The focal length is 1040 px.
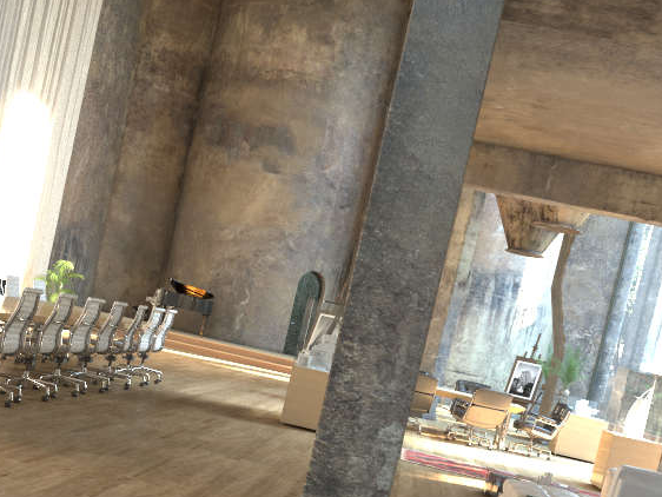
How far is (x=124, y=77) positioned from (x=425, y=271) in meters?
22.6

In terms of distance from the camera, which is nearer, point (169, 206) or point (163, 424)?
point (163, 424)

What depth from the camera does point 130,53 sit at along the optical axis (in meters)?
26.9

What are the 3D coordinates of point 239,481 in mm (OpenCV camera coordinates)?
(-661, 1688, 7386)

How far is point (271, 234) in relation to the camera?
26876 mm

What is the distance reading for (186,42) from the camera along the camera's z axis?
2847 centimetres

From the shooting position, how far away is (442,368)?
19.0 meters

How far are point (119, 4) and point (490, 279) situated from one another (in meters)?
11.2

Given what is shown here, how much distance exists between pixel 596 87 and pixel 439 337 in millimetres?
9666

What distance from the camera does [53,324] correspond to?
9559mm

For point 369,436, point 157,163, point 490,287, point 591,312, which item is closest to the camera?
point 369,436

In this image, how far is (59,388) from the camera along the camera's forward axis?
1072 centimetres

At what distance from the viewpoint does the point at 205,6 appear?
28.8 meters

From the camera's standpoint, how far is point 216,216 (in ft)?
89.2

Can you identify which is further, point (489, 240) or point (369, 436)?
point (489, 240)

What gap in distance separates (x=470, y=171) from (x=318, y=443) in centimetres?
822

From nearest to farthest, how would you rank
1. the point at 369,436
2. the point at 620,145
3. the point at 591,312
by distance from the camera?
the point at 369,436
the point at 620,145
the point at 591,312

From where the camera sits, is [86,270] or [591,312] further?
[86,270]

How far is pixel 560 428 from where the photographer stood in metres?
15.6

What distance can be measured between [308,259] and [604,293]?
9733 mm

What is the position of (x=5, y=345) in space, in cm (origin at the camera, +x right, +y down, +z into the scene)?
(-274, 80, 854)

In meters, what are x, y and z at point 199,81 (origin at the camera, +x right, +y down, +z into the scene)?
(-3.61, -4.50, 29.04)

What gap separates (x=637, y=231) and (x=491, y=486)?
1956 cm
